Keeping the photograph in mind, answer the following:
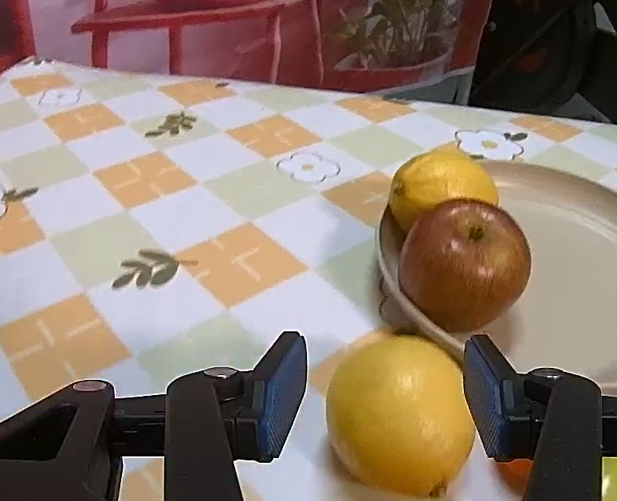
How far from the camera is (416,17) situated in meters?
1.176

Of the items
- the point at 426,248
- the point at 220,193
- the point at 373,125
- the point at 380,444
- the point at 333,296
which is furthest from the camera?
the point at 373,125

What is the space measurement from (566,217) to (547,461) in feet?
1.098

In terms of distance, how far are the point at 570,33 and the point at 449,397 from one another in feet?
4.271

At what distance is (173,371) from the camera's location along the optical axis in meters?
0.271

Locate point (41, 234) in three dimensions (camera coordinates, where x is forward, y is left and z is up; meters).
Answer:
(0.341, 0.164, 0.007)

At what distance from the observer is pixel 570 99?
1439 millimetres

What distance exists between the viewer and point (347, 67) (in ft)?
3.733

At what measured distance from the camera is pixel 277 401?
116mm

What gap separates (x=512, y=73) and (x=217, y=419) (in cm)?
149.5

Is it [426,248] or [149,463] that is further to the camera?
[426,248]

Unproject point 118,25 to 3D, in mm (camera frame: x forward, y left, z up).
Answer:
(807, 289, 324)

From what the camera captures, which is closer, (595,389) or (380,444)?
(595,389)

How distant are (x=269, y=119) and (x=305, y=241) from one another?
0.528 feet

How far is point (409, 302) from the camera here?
0.275 metres

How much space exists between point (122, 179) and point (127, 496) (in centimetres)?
23.6

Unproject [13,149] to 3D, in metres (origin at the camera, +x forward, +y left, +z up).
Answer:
(0.419, 0.231, 0.073)

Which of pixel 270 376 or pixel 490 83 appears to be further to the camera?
pixel 490 83

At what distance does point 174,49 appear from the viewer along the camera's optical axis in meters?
0.888

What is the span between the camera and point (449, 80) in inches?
53.45

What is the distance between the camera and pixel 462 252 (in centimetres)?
25.9

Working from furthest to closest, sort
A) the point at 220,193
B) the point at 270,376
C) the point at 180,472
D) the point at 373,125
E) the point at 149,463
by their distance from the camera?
the point at 373,125
the point at 220,193
the point at 149,463
the point at 270,376
the point at 180,472

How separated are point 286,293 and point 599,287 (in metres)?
0.182
